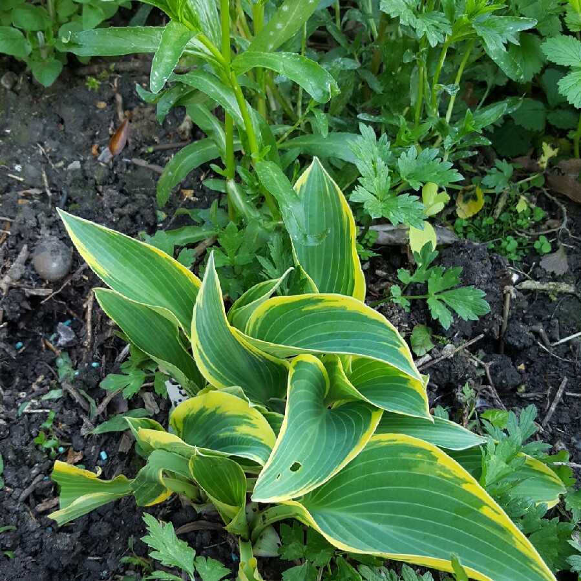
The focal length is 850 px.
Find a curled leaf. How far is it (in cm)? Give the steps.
Position in the image: (119, 138)
Edge pixels: (112, 154), (127, 119)
Apparent size = sqrt((127 - 112)^2 + (154 - 119)^2) = 38 px
Physical size ≈ 4.3 cm
Depth = focal length * physical size / apparent size = 850 * 4.3 / 38 = 96.2 cm
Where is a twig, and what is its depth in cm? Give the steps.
Position in the image: (452, 352)
Edge pixels: (419, 369), (483, 335)
Apparent size = sqrt((483 - 419)^2 + (369 - 335)^2) = 72 px
Physical size ≈ 6.9 cm
Depth = focal length * physical size / apparent size = 850 * 6.9 / 72 = 81.5 cm
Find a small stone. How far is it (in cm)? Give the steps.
Position in the image: (52, 259)
Edge pixels: (48, 238), (55, 280)
Apparent size = sqrt((55 - 48)^2 + (280 - 238)^2) = 43 px
Physical size ≈ 4.4 cm
Depth = focal length * physical size / apparent size = 850 * 4.4 / 43 = 87.0 cm
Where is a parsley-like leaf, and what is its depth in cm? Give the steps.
Position in the image: (425, 168)
Edge pixels: (397, 161), (461, 177)
Apparent size = sqrt((461 - 397)^2 + (177 - 161)^2) = 66 px
Physical size ≈ 5.6 cm
Depth = focal length * physical size / apparent size = 850 * 5.6 / 66 = 72.1 cm
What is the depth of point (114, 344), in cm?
83.2
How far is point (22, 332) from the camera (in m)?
0.844
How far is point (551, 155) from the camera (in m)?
0.924
